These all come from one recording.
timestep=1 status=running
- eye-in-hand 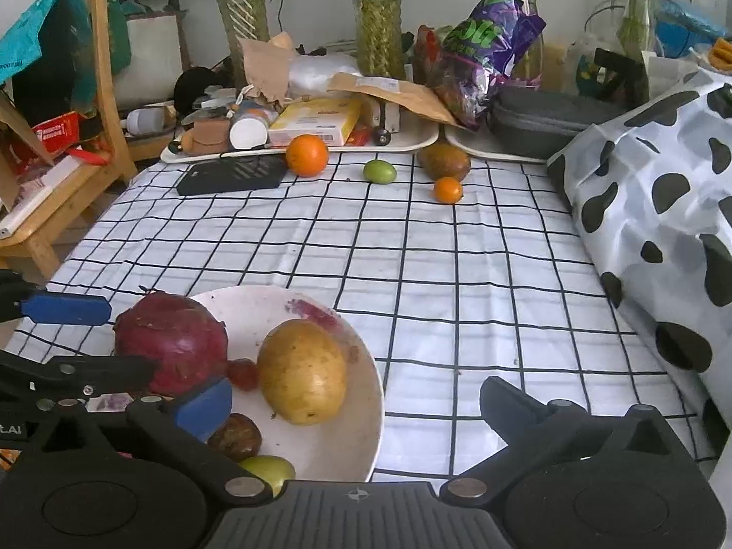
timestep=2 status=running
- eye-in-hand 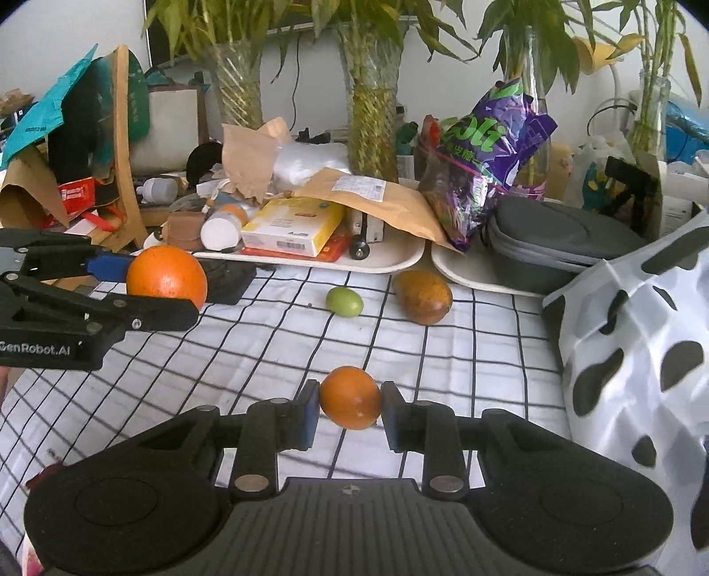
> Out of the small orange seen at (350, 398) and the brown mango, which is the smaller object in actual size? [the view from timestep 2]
the small orange
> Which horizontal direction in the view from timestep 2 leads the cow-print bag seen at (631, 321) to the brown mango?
left
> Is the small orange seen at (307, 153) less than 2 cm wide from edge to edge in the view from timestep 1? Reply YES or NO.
NO
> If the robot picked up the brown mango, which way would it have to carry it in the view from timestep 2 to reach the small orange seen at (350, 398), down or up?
down
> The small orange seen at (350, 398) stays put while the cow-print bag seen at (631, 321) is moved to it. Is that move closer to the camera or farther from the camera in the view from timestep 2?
closer
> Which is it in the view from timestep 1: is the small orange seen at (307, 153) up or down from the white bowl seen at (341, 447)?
up
